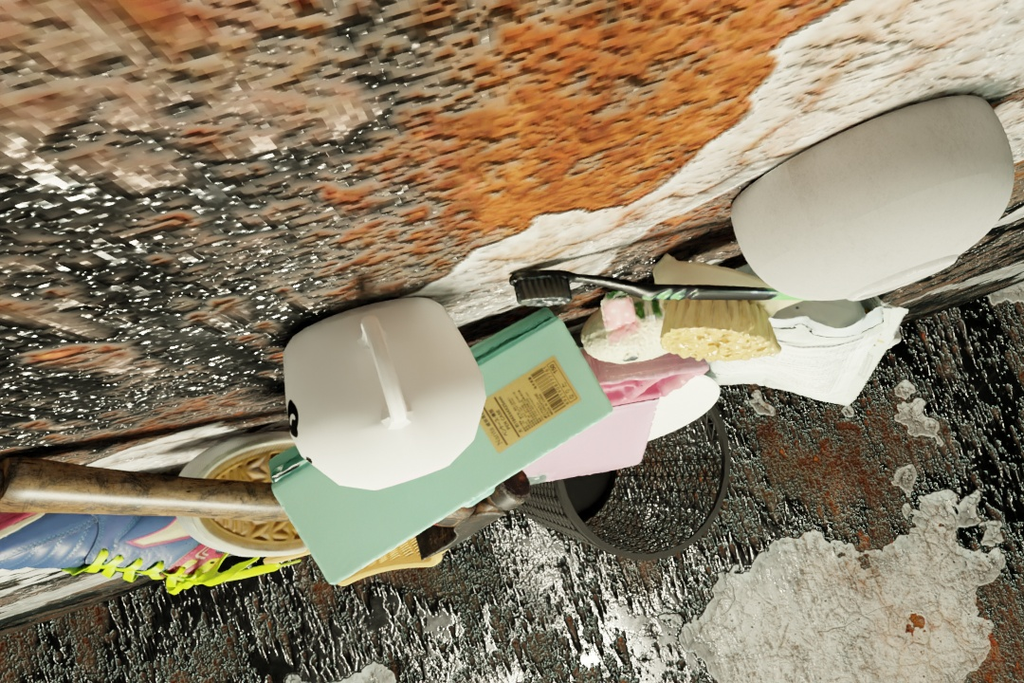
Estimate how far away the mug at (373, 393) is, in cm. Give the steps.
Edge pixels: (284, 393), (486, 393)
Actual size ≈ 9.1 cm
Apparent size = 486 - 284 = 202 px
Focal length ≈ 870 px
Depth = focal length · actual size / apparent size = 870 · 9.1 / 202 = 39.2 cm
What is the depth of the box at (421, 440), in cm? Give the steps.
Edge pixels: (273, 495), (564, 323)
Actual size ≈ 19.2 cm
Apparent size = √((564 - 273)² + (495 - 323)²) = 338 px
Depth = focal length · actual size / apparent size = 870 · 19.2 / 338 = 49.4 cm
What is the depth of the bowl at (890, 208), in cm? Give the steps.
Edge pixels: (742, 253), (1009, 142)
Actual size ≈ 14.2 cm
Apparent size = √((1009 - 742)² + (253 - 142)²) = 289 px
Depth = focal length · actual size / apparent size = 870 · 14.2 / 289 = 42.7 cm
